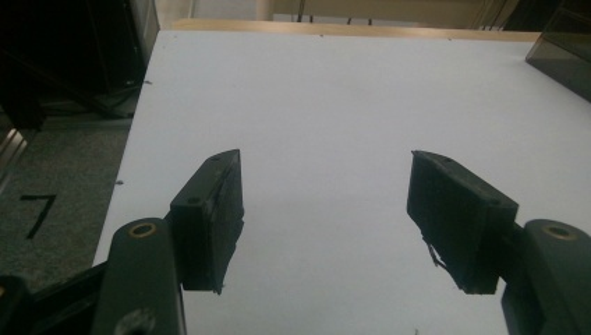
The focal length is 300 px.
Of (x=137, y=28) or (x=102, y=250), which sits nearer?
(x=102, y=250)

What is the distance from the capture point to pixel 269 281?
0.512 feet

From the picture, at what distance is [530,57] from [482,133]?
0.226m

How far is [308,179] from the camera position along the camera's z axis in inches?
8.39

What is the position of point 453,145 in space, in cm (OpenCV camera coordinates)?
(13.8, -1.9, 26.3)

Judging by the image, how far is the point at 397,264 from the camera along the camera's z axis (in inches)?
6.78

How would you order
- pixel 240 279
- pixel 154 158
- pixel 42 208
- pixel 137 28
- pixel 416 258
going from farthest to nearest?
pixel 137 28, pixel 42 208, pixel 154 158, pixel 416 258, pixel 240 279

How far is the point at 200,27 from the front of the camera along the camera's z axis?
1.411 ft

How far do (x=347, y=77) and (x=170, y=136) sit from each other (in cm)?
19.8

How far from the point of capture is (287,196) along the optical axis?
199 mm

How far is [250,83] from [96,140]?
1.229m

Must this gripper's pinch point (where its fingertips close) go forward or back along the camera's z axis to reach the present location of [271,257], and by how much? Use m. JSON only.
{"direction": "forward", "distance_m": 0.054}

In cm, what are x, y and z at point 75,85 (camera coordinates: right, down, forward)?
(-93.7, -34.9, 127.9)

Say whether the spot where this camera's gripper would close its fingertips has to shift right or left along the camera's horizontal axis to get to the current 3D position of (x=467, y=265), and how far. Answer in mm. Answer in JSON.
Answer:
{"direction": "right", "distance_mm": 34}

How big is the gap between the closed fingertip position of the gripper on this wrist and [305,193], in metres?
0.093

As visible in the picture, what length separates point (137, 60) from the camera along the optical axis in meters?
1.360

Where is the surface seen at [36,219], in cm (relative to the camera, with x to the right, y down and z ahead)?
(-82.2, 16.5, 95.3)

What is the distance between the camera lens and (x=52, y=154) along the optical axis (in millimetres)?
1159

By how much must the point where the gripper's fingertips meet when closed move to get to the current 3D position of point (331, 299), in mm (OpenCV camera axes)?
(8, 65, 41)

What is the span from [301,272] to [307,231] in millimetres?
27

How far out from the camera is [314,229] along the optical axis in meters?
0.183

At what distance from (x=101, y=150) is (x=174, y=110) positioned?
46.14 inches

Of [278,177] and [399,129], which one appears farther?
[399,129]

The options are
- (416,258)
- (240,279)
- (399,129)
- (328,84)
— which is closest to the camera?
(240,279)

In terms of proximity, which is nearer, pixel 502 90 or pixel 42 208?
pixel 502 90

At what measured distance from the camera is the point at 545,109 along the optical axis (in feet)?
1.103

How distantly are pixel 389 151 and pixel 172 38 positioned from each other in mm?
280
